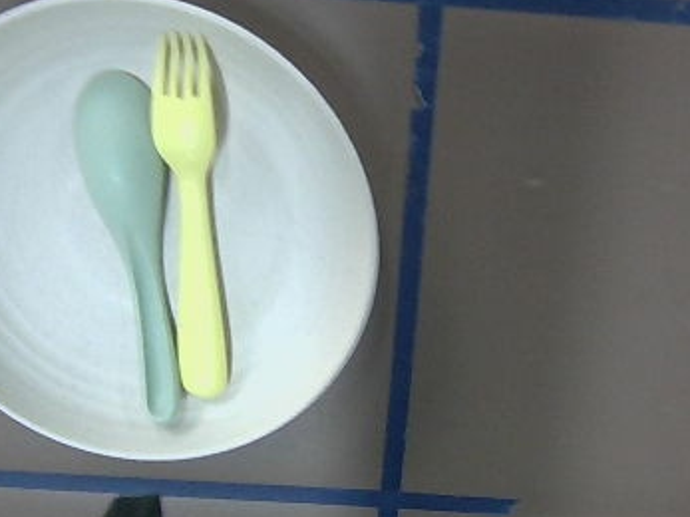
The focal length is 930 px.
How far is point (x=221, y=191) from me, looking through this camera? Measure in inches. 15.8 inches, roughly.
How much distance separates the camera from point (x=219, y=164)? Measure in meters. 0.397 meters.
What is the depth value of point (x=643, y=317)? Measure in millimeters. 420 millimeters or so.
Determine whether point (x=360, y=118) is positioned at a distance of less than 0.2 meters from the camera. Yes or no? no
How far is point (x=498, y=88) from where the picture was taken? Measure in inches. It's roughly 15.2 inches from the lens.
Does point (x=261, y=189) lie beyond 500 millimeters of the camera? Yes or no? no
